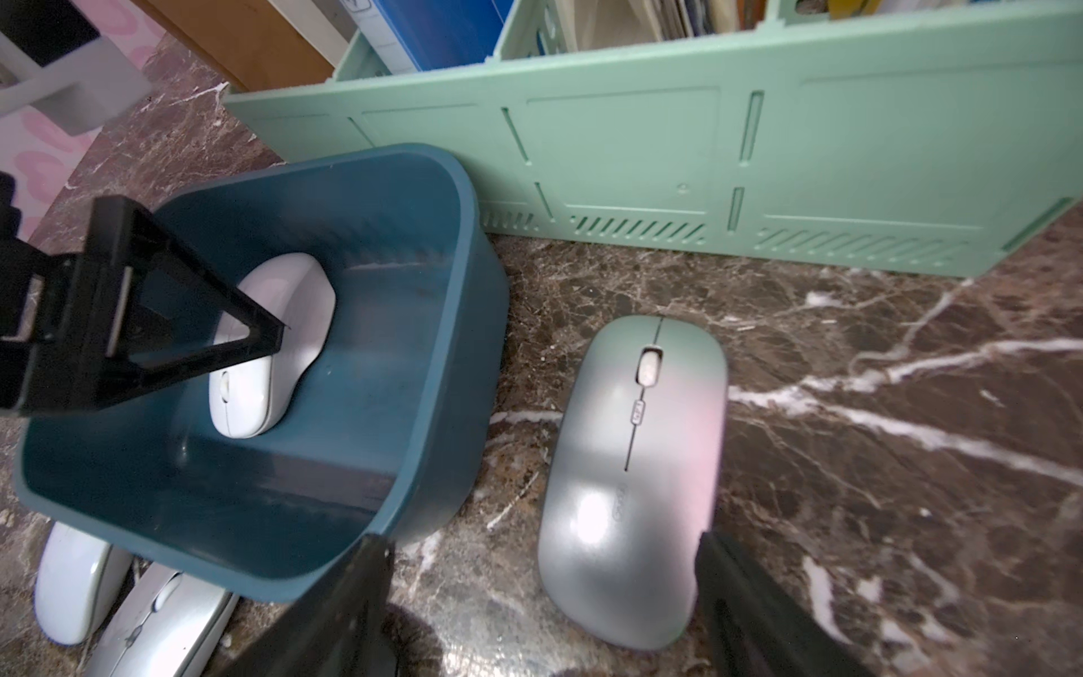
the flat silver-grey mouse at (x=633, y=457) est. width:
0.056 m
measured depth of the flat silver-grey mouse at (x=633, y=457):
0.132 m
